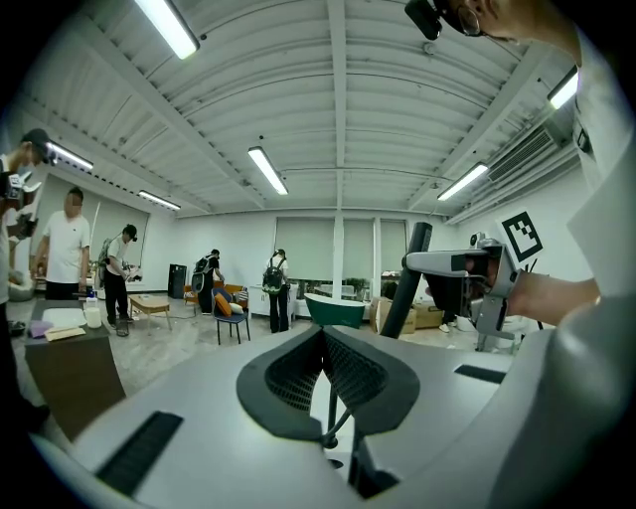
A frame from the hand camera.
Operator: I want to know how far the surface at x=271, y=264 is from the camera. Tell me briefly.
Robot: 2.50 m or so.
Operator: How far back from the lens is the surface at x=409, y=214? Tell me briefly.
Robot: Somewhere near 3.45 m.
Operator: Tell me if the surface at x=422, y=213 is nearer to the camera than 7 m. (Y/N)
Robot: Y
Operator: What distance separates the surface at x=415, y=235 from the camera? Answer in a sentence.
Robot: That's 0.19 m.
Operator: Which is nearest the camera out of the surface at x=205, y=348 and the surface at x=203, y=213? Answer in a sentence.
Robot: The surface at x=205, y=348 is the nearer one.
